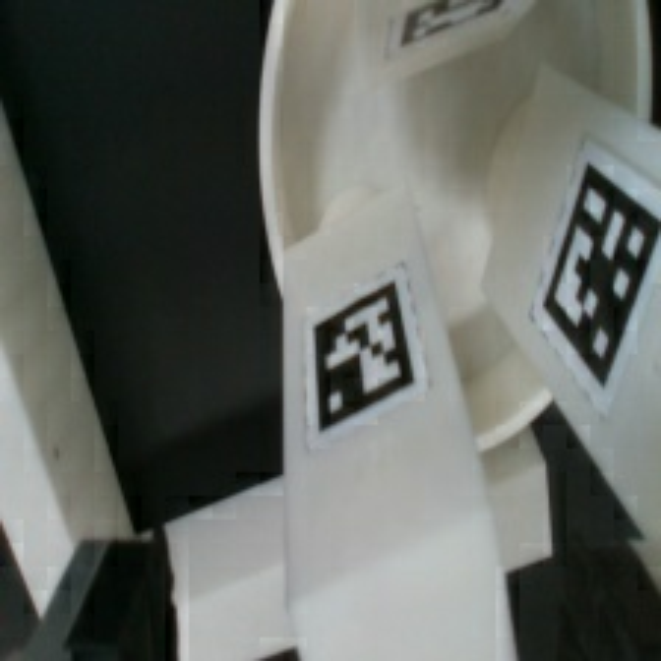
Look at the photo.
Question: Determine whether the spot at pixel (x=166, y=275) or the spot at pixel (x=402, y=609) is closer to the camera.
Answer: The spot at pixel (x=402, y=609).

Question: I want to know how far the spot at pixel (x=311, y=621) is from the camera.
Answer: ~0.077 metres.

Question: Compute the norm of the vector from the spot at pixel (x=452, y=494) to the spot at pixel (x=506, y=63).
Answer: ~0.096 metres.

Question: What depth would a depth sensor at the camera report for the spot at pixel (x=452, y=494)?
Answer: ~0.076 metres.

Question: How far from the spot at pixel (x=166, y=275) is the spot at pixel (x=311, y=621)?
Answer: ~0.108 metres.

